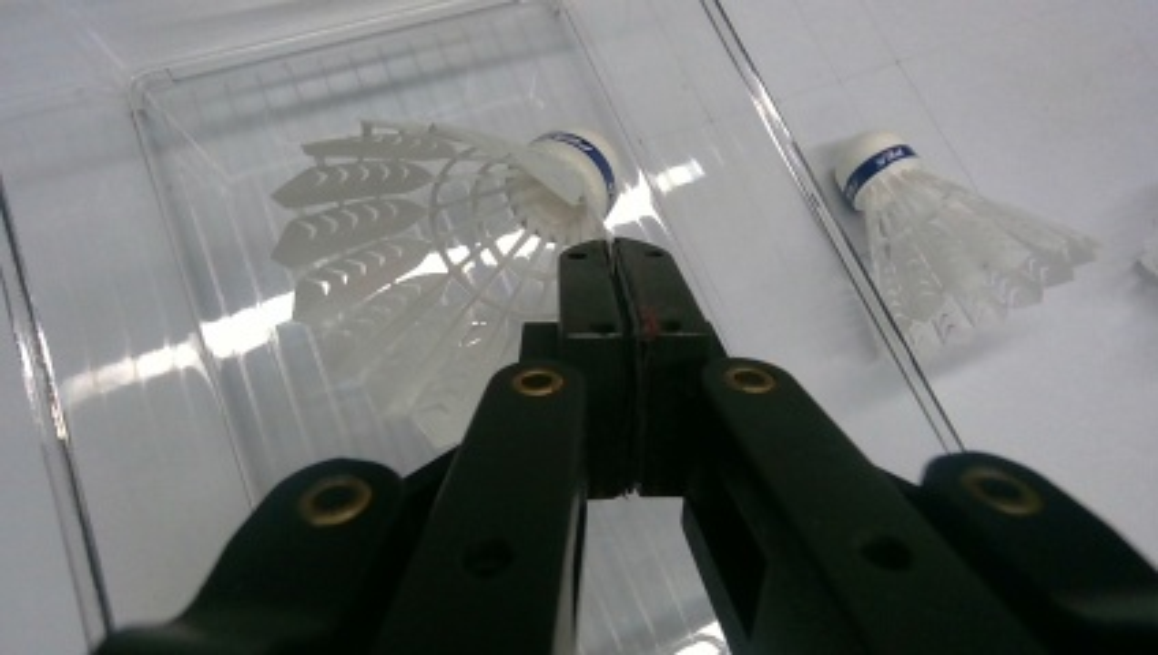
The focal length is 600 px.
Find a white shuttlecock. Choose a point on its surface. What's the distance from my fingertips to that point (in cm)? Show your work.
Where the fingertips would meet: pixel (606, 302), depth ≈ 10.8 cm
White shuttlecock: pixel (970, 257), depth ≈ 16.7 cm
Ahead = object depth - fingertip depth = 16.7 - 10.8 = 5.9 cm
Right of the fingertips ≈ 10.6 cm
Down from the fingertips ≈ -1.5 cm
Total distance = √(ahead² + right² + down²) = √(5.9² + 10.6² + (-1.5)²) = 12.2 cm
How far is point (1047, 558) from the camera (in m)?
0.052
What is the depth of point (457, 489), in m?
0.060
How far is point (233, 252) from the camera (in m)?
0.185
